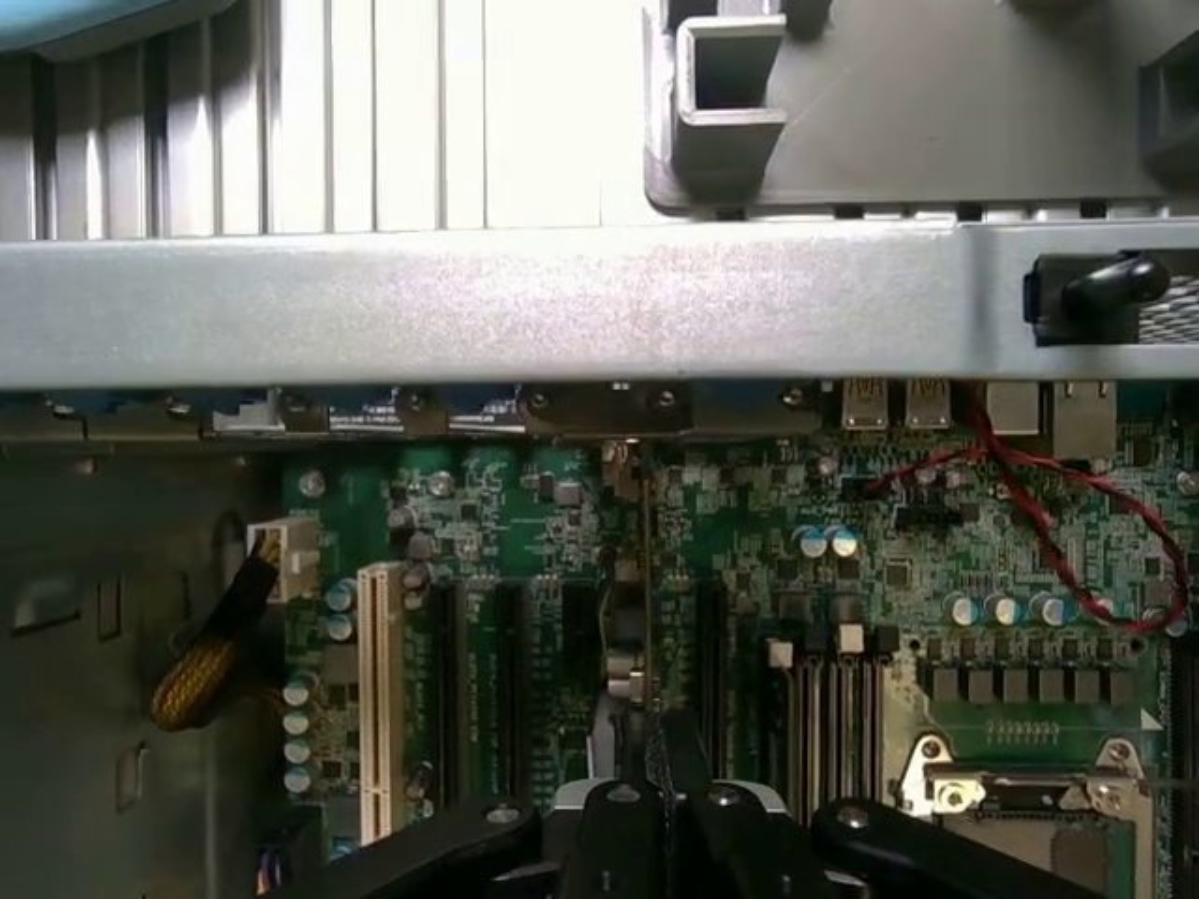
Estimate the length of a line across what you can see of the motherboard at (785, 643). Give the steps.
Actual span ≈ 27.6 cm
Edge pixels: (285, 616), (1170, 664)
Span in the image = √((1170 − 285)² + (664 − 616)²) = 886 px
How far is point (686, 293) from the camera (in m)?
0.078
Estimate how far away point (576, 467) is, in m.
0.232
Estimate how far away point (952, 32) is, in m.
0.237
